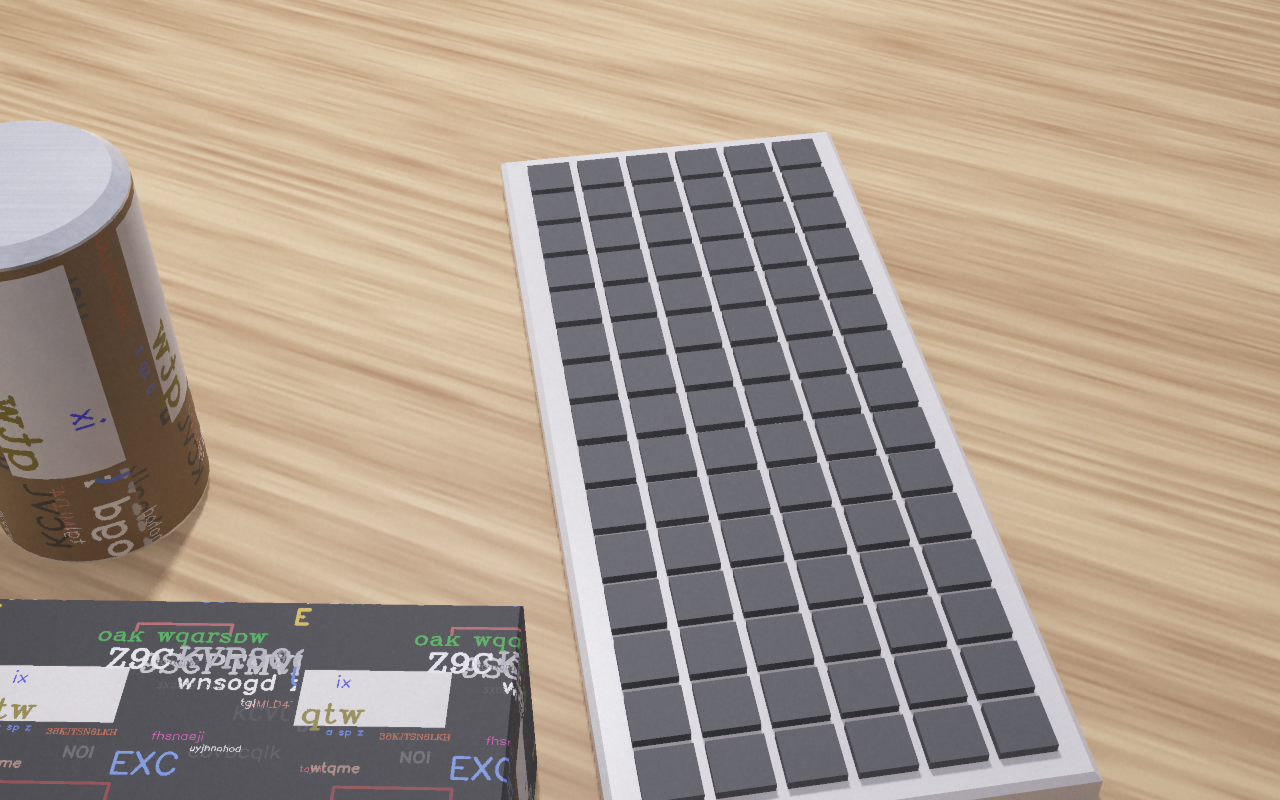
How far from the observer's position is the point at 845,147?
654mm

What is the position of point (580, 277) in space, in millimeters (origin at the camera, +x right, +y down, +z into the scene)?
(-21, -43, 569)

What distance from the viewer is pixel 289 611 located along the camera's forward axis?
1.299 feet

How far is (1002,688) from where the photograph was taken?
1.448 feet

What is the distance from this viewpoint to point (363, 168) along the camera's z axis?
2.119 ft

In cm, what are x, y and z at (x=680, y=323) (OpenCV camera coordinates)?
(1.4, -2.6, 55.1)

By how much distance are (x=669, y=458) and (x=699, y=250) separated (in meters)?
0.108

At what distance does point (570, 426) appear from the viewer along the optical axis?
0.520 meters

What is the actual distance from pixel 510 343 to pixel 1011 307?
18.0cm

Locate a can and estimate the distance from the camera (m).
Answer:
[86, 357], 0.443 m

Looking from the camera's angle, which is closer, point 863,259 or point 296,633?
point 296,633

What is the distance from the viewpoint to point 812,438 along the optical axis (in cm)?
51.5

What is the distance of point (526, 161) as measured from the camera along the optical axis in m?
0.625

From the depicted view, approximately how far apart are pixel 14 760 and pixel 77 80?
1.332 ft

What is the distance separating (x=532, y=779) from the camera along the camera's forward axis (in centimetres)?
42.9

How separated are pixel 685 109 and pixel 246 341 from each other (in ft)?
0.699

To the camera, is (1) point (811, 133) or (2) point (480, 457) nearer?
(2) point (480, 457)

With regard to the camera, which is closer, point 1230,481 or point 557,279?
point 1230,481
